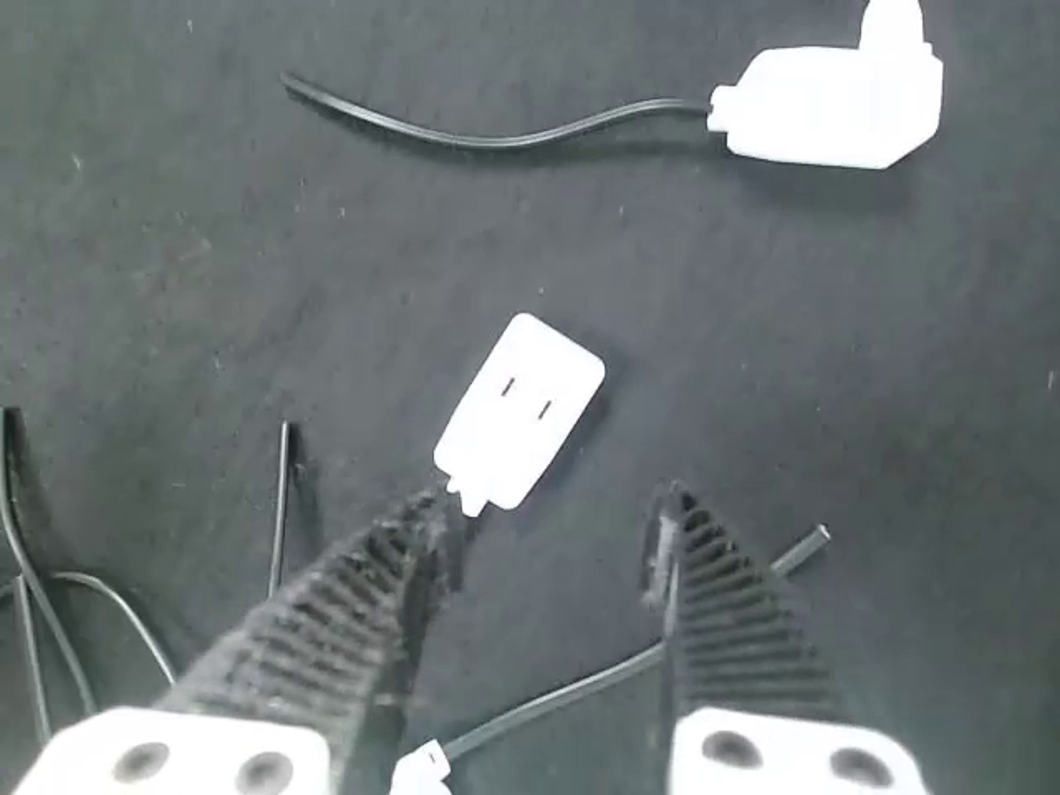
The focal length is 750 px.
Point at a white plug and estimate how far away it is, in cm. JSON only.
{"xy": [819, 106], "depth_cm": 20.4}
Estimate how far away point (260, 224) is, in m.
0.23
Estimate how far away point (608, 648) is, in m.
0.23
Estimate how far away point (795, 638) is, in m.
0.09
